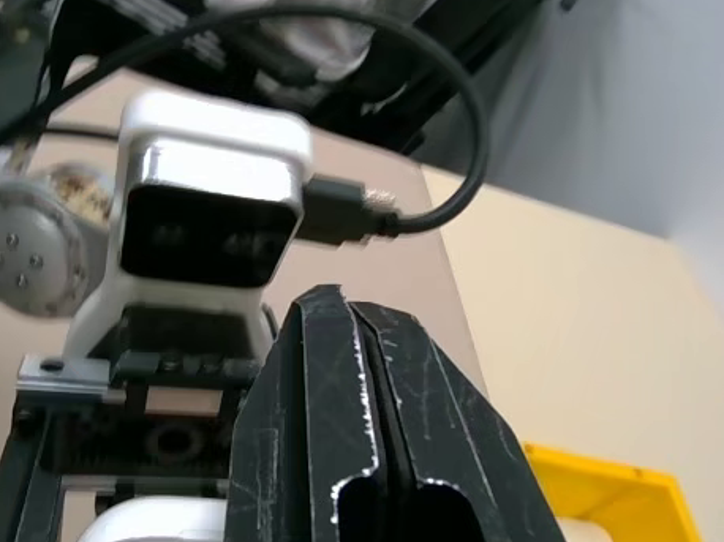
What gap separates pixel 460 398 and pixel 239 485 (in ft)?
0.084

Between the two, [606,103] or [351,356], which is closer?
[351,356]

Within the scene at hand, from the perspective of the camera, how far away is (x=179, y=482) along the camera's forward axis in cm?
15.3

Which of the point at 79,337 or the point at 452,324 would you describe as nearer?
the point at 79,337

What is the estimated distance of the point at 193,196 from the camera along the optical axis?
0.448 feet

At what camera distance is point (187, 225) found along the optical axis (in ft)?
0.469

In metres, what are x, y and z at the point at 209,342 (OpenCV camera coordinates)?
(-0.039, 0.018, 0.158)

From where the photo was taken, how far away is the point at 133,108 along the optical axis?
0.459 ft

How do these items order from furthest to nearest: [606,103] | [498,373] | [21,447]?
[606,103] → [498,373] → [21,447]

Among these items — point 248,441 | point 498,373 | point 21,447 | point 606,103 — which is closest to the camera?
point 248,441

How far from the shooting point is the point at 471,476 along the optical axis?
62mm

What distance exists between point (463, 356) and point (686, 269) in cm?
45.9

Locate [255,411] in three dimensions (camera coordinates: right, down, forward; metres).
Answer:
(-0.012, 0.015, 0.068)

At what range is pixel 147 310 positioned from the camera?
15.8 cm

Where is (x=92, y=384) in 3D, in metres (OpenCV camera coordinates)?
(-0.061, 0.026, 0.137)

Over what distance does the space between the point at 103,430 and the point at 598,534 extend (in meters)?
0.407

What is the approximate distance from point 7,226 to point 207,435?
133 mm

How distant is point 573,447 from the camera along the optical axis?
526 mm

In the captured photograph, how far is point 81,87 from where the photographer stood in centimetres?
21.0

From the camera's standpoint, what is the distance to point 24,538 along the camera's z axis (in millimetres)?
117

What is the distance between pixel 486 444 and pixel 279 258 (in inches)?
4.02
